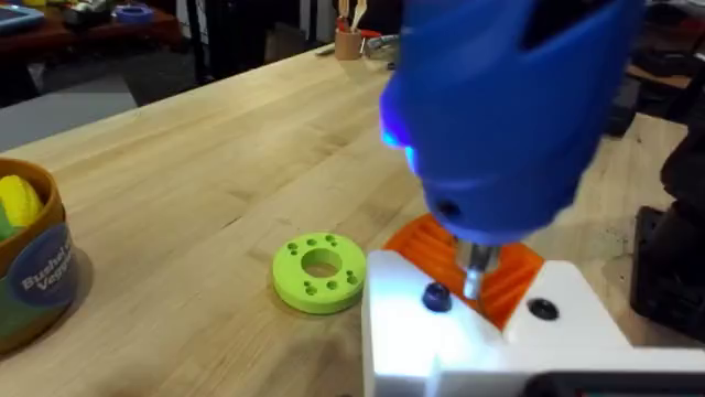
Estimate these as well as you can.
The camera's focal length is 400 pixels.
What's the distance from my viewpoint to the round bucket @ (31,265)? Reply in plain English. The round bucket @ (31,265) sits about 26.9 cm away.
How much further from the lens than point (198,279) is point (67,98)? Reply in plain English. Just about 83.8 cm.
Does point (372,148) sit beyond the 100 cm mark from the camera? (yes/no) no
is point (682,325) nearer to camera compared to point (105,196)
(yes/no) yes
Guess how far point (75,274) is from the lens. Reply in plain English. 32.7 cm from the camera.
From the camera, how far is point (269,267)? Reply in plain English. About 37.9 cm from the camera.
